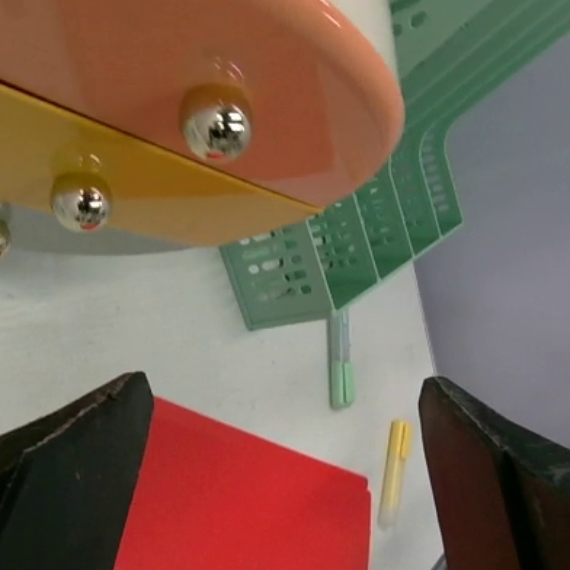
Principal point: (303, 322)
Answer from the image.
Position of the red folder w.r.t. the fingertips, camera axes x right, y down, z forward, in m.
(-0.041, 0.168, 0.284)

xyz of the shiny metal knob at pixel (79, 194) relative to the camera, in m, axes x right, y down, z forward.
(-0.082, -0.047, 0.209)

